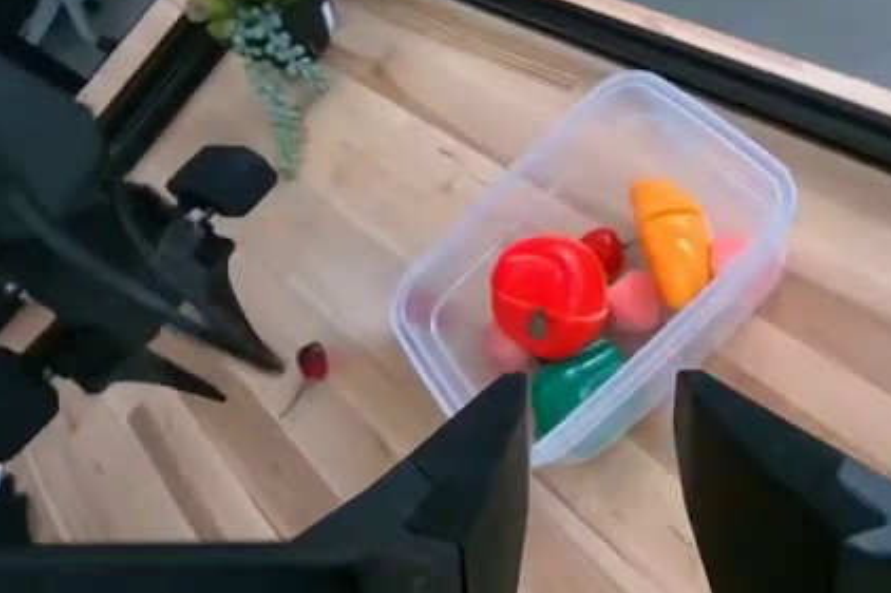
From the camera's view, which side of the dark red fruit near 313,366 should you push, left or right, to slide it away from the red tomato near 547,279?
=> Right.
Were the dark red fruit near 313,366 and the red tomato near 547,279 swapped, would the camera then see the red tomato near 547,279 to the right or left of the dark red fruit near 313,366?
=> Left.
